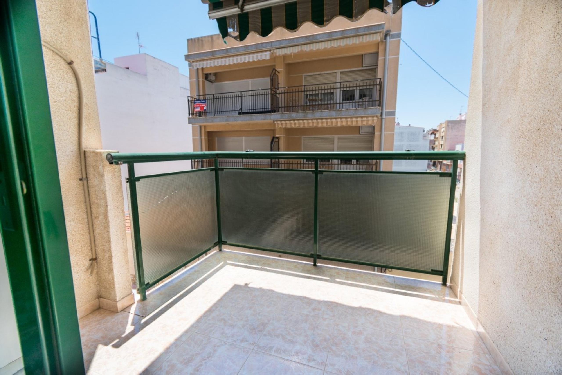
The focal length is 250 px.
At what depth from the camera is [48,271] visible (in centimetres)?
96

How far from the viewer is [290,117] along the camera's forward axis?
37.6ft

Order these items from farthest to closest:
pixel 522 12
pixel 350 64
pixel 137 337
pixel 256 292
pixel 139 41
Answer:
pixel 139 41 → pixel 350 64 → pixel 256 292 → pixel 137 337 → pixel 522 12

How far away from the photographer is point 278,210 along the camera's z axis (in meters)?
3.30

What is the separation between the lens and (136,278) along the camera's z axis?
245 cm

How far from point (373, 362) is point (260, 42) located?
1260 cm

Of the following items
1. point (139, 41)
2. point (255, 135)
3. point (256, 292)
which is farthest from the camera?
point (139, 41)

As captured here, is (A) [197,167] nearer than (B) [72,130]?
No

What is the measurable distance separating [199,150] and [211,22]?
11534mm

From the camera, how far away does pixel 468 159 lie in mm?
2365

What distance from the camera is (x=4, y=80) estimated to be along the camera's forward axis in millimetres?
824

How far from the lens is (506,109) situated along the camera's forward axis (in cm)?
173

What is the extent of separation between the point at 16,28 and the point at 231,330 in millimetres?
2213

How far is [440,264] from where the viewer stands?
108 inches

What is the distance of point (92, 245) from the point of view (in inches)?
89.4

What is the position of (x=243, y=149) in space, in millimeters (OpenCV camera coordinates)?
(-2103, -2103, 13734)

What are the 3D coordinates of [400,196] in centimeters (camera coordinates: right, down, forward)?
(135, 10, 277)

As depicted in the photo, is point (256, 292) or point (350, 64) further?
point (350, 64)

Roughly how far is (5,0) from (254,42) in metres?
12.6

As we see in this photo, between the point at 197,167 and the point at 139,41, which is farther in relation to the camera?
the point at 139,41

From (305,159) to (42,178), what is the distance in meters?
2.55

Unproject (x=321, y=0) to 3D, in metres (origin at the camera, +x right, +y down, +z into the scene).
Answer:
(0.45, -2.08, 2.74)

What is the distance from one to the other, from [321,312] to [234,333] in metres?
0.81
